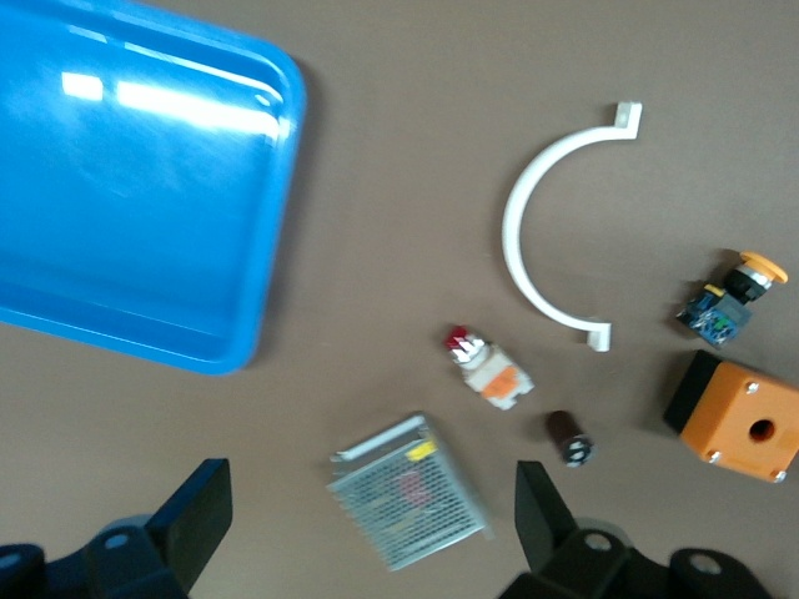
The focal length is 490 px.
**How far forward along the approach axis does the capacitor at pixel <571, 438> sit relative to the gripper's fingertips? Measure in cm. Just the number.**
23.4

**lateral offset of the capacitor at pixel <571, 438> from the gripper fingers? Measure in cm. Just the number. Positive means right.**
+15.0

